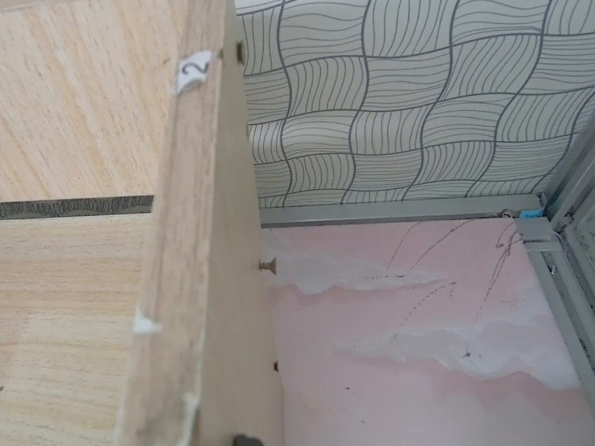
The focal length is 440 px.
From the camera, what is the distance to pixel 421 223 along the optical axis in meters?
0.52

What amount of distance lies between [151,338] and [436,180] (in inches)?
19.75

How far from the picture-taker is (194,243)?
3.04 inches

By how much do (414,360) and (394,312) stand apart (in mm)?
45

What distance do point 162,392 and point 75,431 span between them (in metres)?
0.13

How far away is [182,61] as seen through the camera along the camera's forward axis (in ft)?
0.33

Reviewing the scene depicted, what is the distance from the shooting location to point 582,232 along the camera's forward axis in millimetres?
559

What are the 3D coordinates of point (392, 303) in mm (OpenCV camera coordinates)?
(86, 73, 467)

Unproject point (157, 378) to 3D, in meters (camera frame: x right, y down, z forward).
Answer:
(-0.021, 0.022, 0.064)

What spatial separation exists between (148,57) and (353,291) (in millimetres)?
370

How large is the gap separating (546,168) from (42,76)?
525 millimetres

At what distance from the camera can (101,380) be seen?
0.17m

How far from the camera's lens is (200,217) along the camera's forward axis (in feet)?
0.26

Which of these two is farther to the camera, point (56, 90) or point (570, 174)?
point (570, 174)

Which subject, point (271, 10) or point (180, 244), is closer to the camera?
point (180, 244)

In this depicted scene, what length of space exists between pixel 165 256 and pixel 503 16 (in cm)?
39.5

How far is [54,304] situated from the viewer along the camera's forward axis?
0.19 meters

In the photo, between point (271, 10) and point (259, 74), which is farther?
point (259, 74)

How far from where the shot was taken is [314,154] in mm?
486

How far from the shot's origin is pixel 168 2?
12.4 centimetres

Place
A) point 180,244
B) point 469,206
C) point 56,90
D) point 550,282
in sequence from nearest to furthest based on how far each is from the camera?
point 180,244, point 56,90, point 550,282, point 469,206

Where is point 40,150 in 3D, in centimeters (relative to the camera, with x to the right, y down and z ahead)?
(-10.5, -2.8, 16.1)

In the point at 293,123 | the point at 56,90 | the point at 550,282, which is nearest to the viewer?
the point at 56,90
